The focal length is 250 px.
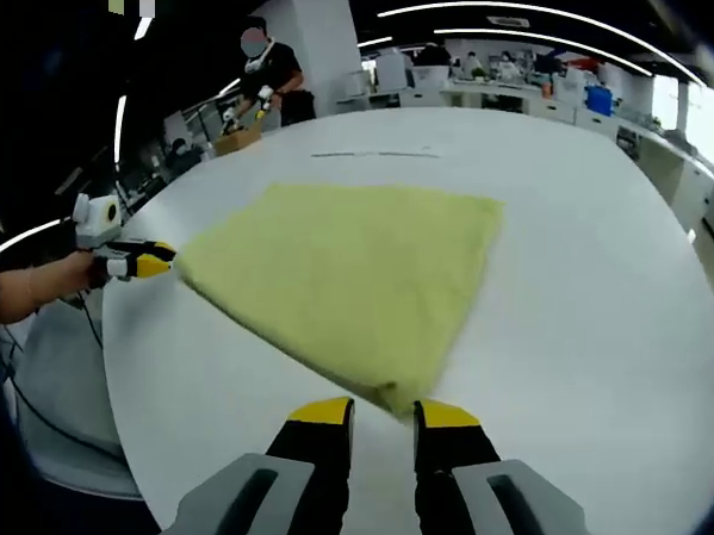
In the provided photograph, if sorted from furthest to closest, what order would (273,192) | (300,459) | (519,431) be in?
(273,192) > (519,431) > (300,459)

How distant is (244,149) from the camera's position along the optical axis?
99.4 cm

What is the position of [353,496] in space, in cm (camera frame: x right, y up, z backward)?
(-0.5, -11.1, -8.6)

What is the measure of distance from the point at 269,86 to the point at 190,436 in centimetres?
166.4

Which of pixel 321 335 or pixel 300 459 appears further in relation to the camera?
pixel 321 335

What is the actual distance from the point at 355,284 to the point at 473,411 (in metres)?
0.120

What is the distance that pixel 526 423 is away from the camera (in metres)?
0.088

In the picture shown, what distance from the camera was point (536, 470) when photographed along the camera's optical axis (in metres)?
0.068

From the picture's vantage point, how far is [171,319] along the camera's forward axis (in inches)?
8.89

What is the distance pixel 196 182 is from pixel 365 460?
3.453ft

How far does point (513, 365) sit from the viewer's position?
11.3 cm

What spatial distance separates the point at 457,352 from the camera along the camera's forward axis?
13.1 cm

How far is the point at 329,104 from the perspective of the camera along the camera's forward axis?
2449mm

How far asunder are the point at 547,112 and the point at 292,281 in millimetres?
2249

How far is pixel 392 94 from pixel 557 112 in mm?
1670

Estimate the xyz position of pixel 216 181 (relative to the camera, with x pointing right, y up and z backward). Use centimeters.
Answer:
(-43.0, 26.4, -65.4)

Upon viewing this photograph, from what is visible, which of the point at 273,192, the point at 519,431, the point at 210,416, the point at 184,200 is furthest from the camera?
the point at 184,200

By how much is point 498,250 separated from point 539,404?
0.122m

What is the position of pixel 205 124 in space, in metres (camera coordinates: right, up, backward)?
(-3.214, 3.012, -3.972)

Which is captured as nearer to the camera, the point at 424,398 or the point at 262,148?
the point at 424,398

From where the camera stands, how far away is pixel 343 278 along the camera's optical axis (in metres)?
0.196

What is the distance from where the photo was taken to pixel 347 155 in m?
0.446

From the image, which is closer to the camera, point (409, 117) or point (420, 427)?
point (420, 427)
